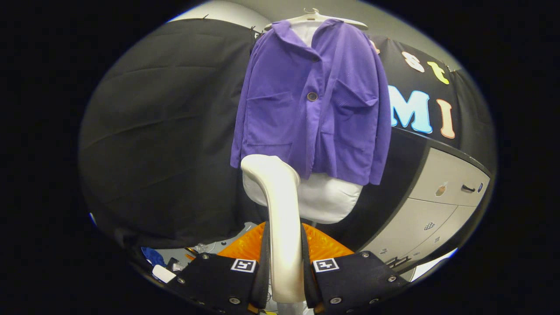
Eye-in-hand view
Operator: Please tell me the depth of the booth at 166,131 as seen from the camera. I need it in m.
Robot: 0.559
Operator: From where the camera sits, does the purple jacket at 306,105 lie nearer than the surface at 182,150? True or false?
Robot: true
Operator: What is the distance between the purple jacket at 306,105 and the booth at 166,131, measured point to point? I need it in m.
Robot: 0.746
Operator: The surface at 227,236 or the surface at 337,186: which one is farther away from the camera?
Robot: surface at 227,236
